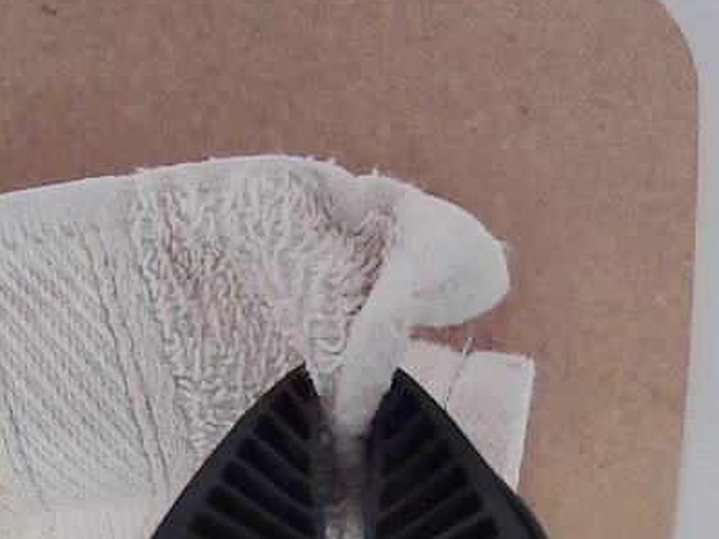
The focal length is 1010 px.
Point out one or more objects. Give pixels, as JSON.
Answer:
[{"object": "towel", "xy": [77, 327]}]

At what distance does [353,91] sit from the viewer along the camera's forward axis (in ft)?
0.847

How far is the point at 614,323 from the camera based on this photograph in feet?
0.806

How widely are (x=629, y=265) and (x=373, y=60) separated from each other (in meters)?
0.086

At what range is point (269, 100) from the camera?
0.838 feet

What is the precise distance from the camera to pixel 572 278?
24.8 cm

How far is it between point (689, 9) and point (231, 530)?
0.229 m

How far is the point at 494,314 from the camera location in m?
0.243

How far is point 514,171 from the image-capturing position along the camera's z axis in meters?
0.255

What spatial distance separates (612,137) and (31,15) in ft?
0.535

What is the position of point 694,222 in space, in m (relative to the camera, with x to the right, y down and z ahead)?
(0.090, -0.013, 0.256)

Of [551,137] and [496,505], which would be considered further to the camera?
[551,137]

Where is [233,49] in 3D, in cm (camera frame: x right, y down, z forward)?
(-3.3, -5.8, 25.9)

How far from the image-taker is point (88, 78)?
0.253m

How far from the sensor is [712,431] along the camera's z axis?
0.795 ft

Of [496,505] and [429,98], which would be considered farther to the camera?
[429,98]

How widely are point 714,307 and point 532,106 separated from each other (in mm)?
73

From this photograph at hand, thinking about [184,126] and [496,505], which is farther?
[184,126]
